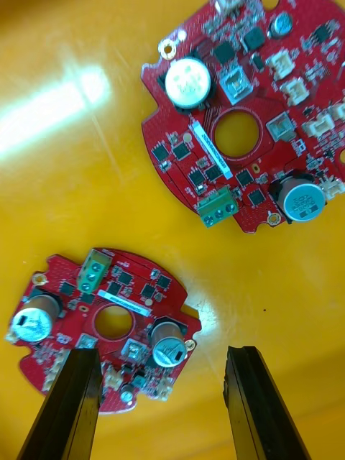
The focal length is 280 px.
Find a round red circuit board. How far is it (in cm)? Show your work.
Location: (75, 321)
Edges: (21, 300), (188, 358)
Size in the image = √((188 − 21)² + (358 − 300)²) = 177 px
Physical size ≈ 9.4 cm
Distance = focal length × physical size ÷ size in the image = 280 × 9.4 ÷ 177 = 14.9 cm
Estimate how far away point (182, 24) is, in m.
0.10
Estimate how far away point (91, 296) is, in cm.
13.9
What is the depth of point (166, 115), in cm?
11.6
